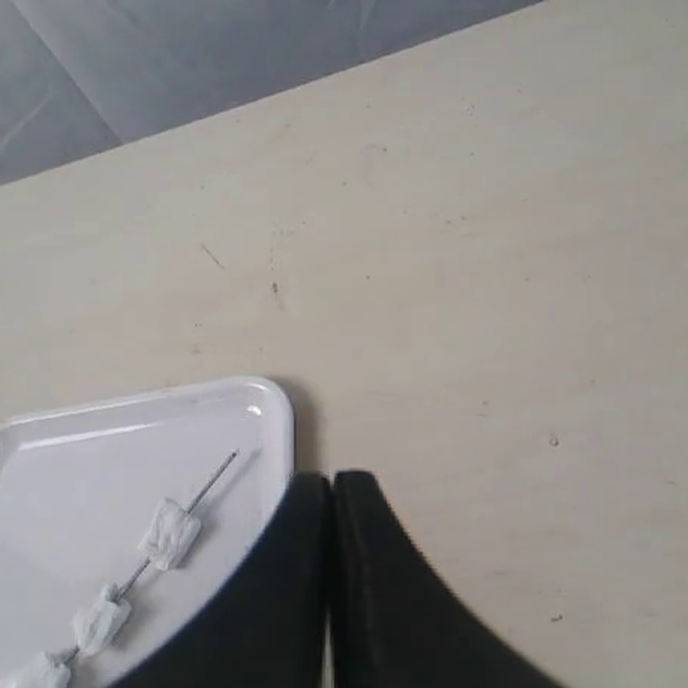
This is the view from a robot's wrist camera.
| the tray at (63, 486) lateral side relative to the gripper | left |
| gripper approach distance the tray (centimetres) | 24.9 |
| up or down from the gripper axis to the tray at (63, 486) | down |
